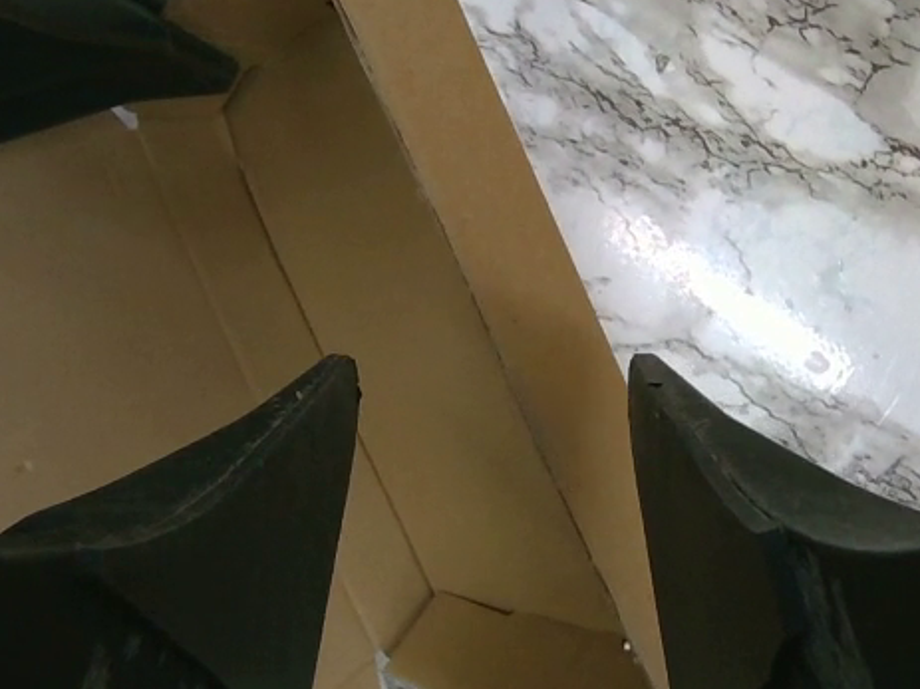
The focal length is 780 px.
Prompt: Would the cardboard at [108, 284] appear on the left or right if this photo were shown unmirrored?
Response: Left

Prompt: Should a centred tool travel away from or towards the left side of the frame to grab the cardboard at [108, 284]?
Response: Towards

